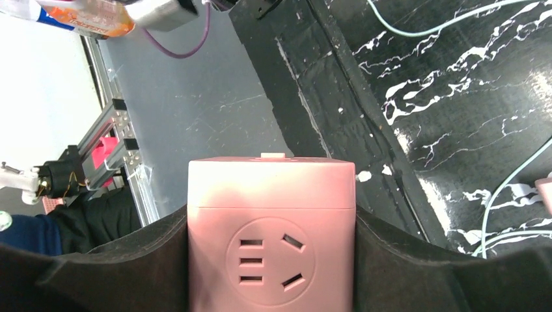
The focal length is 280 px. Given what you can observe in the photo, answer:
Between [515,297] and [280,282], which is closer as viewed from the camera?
[515,297]

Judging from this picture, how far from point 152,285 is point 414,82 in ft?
1.07

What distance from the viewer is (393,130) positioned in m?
0.33

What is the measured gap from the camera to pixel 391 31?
0.32m

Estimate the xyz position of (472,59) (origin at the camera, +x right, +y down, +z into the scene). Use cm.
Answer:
(19.8, -10.0, 28.1)

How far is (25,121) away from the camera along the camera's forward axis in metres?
0.94

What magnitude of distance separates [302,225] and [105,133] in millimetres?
811

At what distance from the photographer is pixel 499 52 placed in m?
0.27

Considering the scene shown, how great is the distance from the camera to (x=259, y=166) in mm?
92

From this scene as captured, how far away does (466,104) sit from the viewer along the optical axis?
287 millimetres

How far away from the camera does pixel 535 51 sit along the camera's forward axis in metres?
0.25

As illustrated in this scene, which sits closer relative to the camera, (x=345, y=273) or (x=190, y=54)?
(x=345, y=273)

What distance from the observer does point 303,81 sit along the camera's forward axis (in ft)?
1.30

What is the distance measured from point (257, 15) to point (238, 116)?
6.31 inches

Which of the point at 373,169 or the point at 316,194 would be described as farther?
the point at 373,169

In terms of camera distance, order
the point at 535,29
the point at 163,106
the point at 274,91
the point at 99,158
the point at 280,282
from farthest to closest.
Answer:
1. the point at 99,158
2. the point at 163,106
3. the point at 274,91
4. the point at 535,29
5. the point at 280,282

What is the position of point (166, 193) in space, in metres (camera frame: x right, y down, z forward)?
(-0.238, 0.075, 0.612)

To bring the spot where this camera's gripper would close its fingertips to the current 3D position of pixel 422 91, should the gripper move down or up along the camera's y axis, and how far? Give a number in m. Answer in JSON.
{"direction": "up", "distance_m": 0.094}

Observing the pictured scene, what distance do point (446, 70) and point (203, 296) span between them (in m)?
0.32

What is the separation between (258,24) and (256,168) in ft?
1.33

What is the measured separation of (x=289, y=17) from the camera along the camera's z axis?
0.41m

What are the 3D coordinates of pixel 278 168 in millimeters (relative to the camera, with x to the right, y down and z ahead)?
(1, 3, 91)

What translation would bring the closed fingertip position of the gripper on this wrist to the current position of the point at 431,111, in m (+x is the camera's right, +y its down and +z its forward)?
(0.172, -0.071, 0.157)

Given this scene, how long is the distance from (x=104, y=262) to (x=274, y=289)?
0.05 meters

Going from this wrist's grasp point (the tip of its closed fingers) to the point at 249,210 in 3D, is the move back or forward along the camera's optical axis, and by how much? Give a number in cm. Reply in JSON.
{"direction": "back", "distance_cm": 5.8}

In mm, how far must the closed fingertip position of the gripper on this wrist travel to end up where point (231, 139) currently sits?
349

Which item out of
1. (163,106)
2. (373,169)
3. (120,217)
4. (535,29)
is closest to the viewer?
(535,29)
